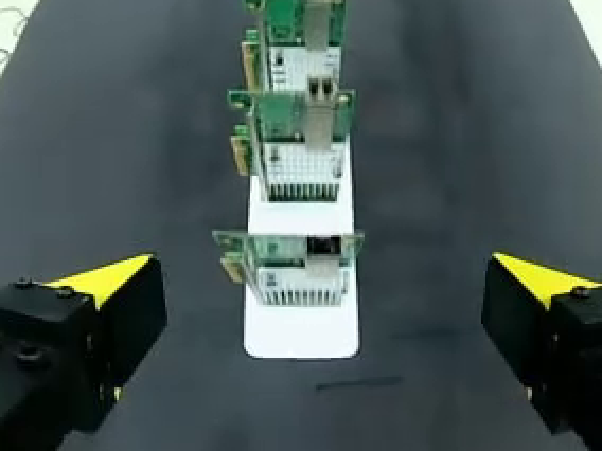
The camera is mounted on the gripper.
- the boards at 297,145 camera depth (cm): 25.3
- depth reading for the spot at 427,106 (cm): 37.9
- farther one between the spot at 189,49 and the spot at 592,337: spot at 189,49
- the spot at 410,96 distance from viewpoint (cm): 38.4
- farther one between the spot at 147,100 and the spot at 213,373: spot at 147,100
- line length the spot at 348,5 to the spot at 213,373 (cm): 37.5
